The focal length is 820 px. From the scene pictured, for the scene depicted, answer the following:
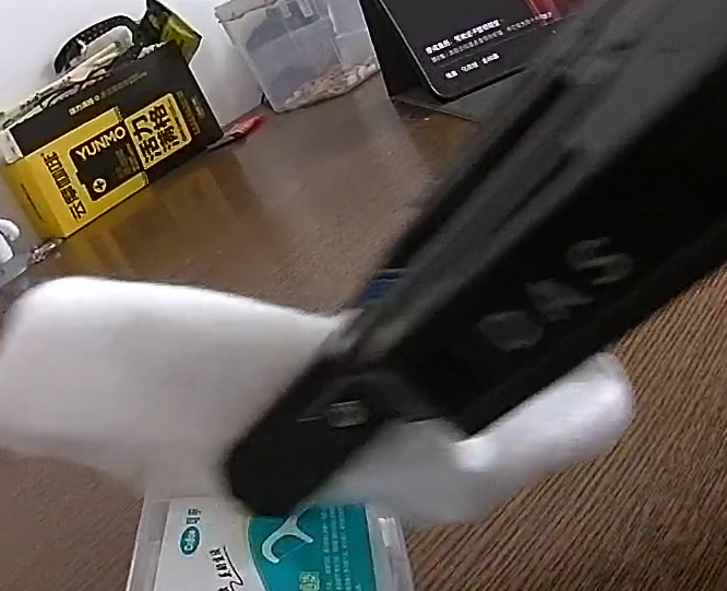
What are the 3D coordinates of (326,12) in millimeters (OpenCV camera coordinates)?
(-30, -283, 798)

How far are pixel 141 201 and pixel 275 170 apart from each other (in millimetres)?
178

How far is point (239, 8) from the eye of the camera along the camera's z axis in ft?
2.591

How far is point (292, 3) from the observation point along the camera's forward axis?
2.596 feet

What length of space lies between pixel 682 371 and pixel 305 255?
0.233 meters

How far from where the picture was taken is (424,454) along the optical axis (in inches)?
5.69

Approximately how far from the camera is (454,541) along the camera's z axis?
0.638 feet

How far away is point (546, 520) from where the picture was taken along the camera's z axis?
0.189m

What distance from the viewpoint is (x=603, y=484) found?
193mm

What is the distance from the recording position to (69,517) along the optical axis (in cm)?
27.7

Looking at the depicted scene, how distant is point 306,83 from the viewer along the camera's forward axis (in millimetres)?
835

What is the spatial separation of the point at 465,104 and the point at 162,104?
14.00 inches

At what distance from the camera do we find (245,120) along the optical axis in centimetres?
89.1

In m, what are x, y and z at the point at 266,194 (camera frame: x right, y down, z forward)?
(-0.064, -0.069, 0.561)

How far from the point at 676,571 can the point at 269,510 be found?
0.088 meters

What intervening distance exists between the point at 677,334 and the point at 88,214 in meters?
0.630

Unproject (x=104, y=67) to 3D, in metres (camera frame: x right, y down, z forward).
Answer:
(-0.249, -0.233, 0.778)

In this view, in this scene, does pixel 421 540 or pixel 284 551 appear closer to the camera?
pixel 284 551

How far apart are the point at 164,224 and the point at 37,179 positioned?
0.186 meters
